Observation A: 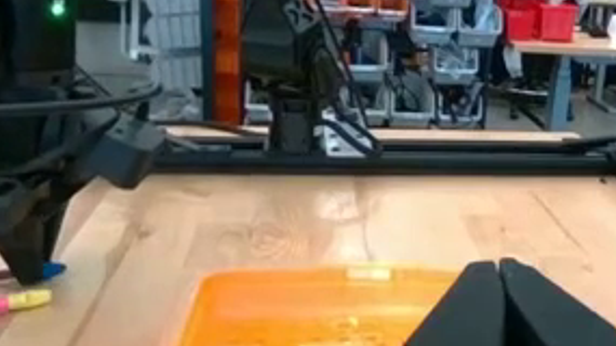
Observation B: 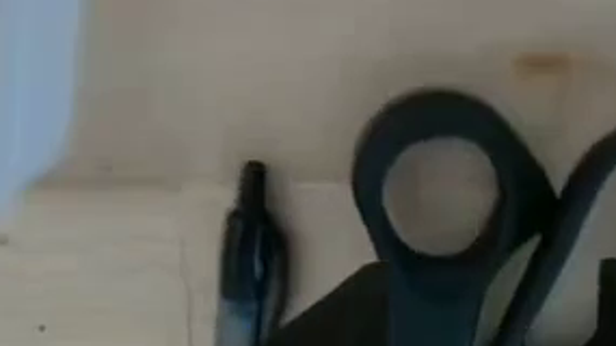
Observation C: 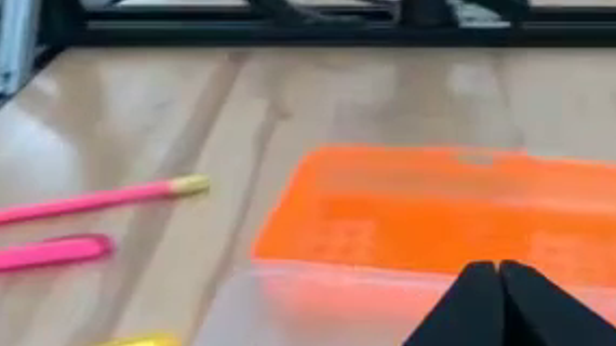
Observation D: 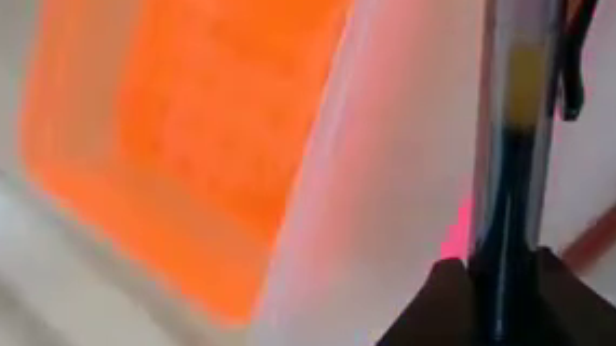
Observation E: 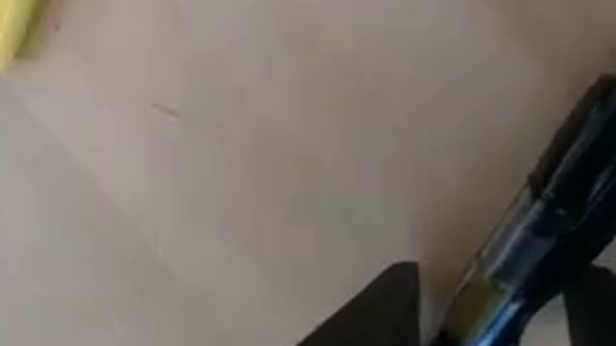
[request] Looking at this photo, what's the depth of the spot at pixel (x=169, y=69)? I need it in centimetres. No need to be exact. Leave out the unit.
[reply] 11
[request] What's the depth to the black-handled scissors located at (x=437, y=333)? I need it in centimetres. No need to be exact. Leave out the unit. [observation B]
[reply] 14
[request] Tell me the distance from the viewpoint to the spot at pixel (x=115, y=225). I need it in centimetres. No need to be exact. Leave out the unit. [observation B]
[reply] 17
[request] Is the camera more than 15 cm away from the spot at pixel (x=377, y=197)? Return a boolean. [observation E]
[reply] false
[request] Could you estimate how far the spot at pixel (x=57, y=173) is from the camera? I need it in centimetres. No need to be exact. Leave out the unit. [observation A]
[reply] 47
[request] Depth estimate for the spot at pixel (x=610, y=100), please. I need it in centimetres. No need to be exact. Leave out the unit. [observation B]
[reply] 13
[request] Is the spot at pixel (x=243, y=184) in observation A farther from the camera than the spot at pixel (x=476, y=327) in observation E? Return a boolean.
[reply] true
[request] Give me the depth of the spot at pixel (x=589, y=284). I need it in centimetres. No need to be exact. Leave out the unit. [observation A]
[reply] 50
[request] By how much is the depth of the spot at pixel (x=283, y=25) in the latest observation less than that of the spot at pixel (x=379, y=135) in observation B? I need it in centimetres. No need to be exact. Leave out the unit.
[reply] 3
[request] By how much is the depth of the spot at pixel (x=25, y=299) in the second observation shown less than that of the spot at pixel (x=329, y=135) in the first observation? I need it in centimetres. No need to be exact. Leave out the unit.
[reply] 59
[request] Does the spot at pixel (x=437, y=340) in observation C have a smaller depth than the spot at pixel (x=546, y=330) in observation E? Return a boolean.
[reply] true
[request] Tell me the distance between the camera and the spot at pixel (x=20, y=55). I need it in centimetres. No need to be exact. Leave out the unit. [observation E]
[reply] 12
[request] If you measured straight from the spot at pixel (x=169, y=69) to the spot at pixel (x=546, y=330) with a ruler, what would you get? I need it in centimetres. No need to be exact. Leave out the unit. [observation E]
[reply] 7
